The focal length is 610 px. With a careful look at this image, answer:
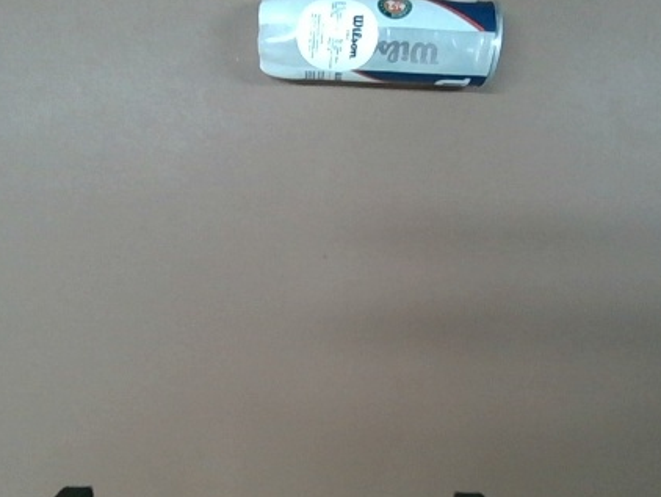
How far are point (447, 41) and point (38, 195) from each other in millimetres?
429

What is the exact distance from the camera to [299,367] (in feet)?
2.160

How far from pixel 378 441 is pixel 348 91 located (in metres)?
0.379

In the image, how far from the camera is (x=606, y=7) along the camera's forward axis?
24.08 inches

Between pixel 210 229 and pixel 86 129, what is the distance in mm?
159

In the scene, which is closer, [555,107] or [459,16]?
[459,16]

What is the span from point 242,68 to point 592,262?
1.360 ft

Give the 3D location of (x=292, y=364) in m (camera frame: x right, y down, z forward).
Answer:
(-0.042, 0.128, 0.658)

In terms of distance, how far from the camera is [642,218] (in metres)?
0.644

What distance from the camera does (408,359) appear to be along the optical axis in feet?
2.166

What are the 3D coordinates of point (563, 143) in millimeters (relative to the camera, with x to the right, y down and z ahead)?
(235, -105, 630)

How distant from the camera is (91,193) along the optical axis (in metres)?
0.625

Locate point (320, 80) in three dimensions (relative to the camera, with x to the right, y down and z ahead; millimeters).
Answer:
(-11, -165, 615)

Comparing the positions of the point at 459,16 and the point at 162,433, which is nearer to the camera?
the point at 459,16

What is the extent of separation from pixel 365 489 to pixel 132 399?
0.286 meters

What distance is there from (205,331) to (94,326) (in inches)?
4.76

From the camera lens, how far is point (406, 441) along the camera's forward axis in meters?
0.675

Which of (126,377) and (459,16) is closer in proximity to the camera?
(459,16)

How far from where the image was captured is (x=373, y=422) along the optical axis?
670 millimetres

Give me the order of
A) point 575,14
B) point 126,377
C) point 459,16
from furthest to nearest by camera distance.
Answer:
point 126,377
point 575,14
point 459,16

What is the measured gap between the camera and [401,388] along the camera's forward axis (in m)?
0.665

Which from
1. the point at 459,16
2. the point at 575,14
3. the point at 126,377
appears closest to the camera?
the point at 459,16

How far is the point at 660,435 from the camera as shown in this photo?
2.235ft
